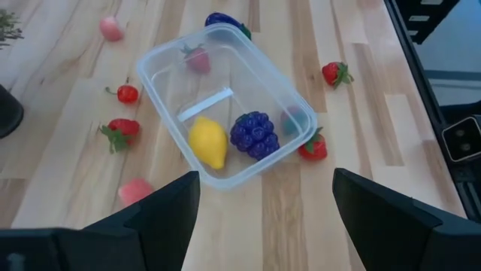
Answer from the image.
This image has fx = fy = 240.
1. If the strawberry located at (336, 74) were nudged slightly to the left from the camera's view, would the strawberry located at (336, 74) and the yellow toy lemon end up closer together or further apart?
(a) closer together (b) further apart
a
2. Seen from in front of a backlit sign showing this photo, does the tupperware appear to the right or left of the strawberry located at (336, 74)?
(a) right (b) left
b
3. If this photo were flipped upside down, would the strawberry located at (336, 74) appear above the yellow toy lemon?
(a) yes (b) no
b
